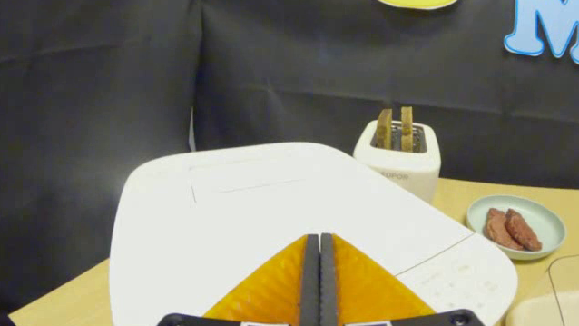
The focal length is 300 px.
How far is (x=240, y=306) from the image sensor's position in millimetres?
98

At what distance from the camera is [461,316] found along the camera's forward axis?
0.231 feet

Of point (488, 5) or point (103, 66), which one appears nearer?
point (488, 5)

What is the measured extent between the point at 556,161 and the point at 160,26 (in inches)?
52.21

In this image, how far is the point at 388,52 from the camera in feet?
2.251

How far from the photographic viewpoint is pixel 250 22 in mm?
822

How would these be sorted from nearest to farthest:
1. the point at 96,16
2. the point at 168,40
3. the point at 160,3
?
the point at 96,16
the point at 160,3
the point at 168,40

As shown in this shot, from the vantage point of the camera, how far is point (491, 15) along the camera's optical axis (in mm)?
523

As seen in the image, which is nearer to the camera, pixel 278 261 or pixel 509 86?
pixel 278 261

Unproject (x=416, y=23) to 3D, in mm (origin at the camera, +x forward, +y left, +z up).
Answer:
(623, -332, 409)

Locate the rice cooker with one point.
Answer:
(277, 213)

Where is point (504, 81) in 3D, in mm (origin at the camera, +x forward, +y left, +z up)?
(578, -562, 221)

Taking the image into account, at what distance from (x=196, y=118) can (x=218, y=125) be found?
4.44 inches

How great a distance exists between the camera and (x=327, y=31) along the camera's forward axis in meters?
0.732

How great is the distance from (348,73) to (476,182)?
0.526 meters

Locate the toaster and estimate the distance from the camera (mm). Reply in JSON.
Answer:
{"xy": [399, 163], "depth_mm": 423}

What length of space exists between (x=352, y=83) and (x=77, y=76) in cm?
78.7

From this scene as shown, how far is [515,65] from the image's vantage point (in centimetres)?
54.5

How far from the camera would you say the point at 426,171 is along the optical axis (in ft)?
1.334
